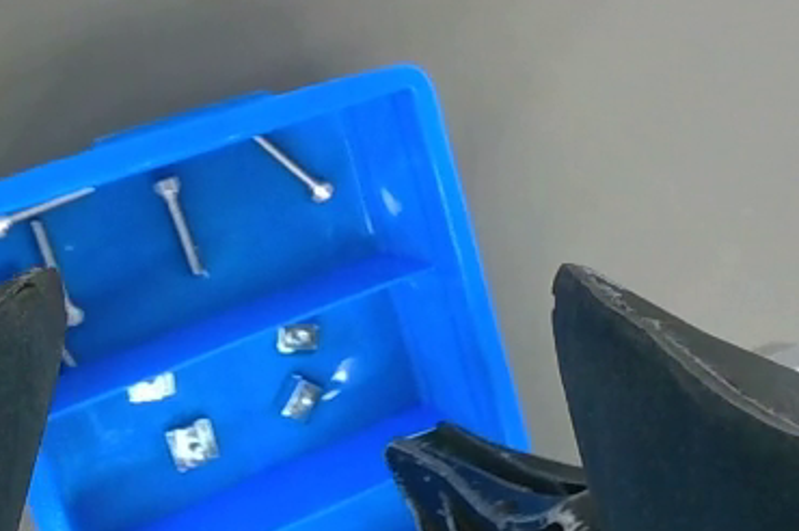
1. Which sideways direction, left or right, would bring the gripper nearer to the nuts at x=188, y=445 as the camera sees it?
Left.
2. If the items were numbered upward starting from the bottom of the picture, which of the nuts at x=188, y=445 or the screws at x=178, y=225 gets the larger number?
The screws.
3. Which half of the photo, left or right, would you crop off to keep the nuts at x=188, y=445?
Right.
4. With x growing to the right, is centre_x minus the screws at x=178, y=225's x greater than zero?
Yes.
